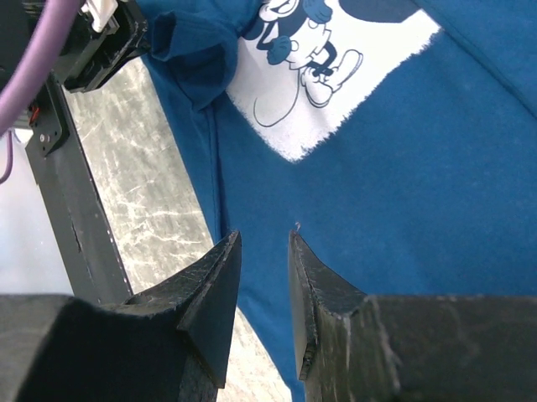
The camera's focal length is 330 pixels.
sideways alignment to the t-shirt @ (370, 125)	7.1 cm to the right
